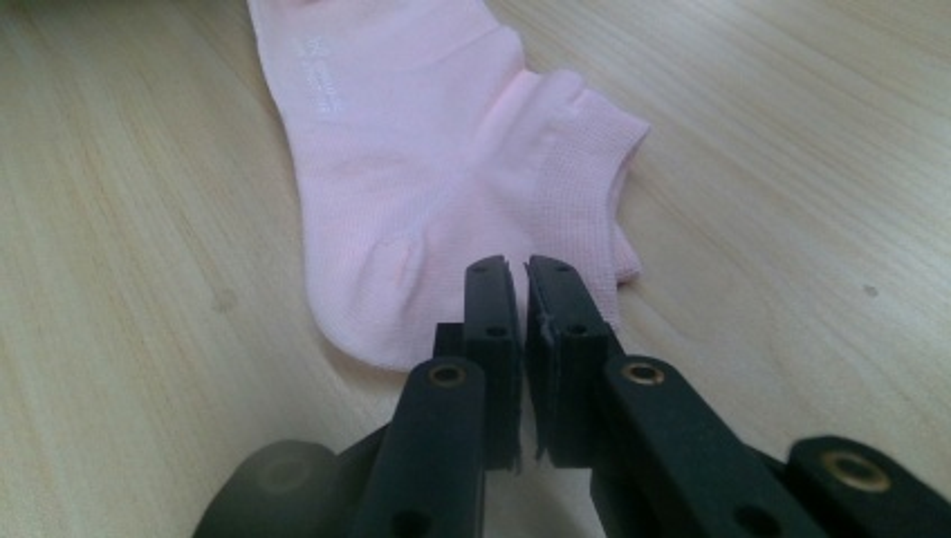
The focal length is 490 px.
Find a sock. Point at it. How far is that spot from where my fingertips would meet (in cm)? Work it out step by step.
Where the fingertips would meet: at (513, 297), depth: about 11.2 cm
Sock: at (460, 151), depth: about 13.3 cm
Forward = object depth - fingertip depth = 13.3 - 11.2 = 2.1 cm
Right of the fingertips: about -1.3 cm
Down from the fingertips: about -3.8 cm
Straight-line distance = sqrt(forward^2 + right^2 + down^2) = sqrt(2.1^2 + (-1.3)^2 + (-3.8)^2) = 4.5 cm
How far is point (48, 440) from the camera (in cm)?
9.9
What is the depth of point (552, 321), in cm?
7.4
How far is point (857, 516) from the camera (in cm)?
4.7
